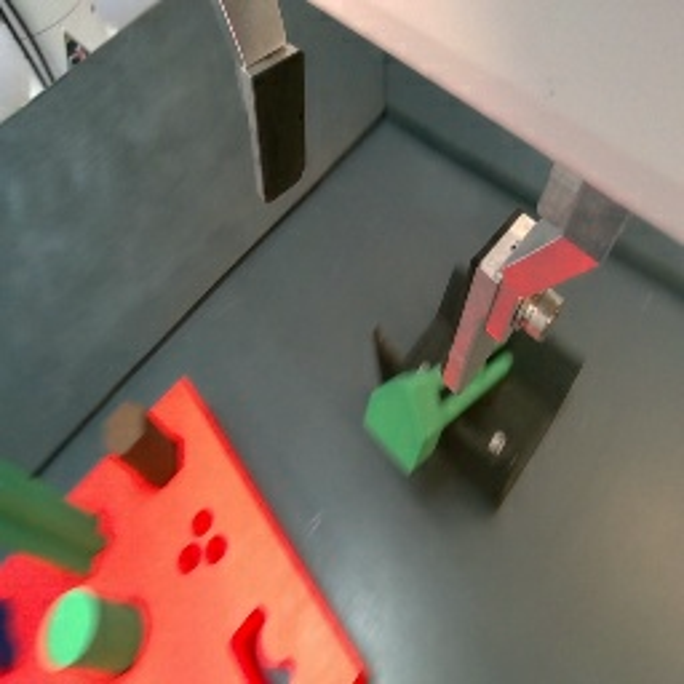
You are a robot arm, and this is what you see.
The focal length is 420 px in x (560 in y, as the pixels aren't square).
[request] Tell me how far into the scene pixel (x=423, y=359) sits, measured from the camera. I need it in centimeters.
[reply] 37.8 cm
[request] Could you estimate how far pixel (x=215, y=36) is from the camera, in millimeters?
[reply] 451 mm
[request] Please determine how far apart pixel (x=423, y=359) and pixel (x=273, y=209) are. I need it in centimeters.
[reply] 22.5 cm
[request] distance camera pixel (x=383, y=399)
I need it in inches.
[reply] 10.1 in
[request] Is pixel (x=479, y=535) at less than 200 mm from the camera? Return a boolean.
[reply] false
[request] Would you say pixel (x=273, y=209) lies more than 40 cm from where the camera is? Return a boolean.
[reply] true
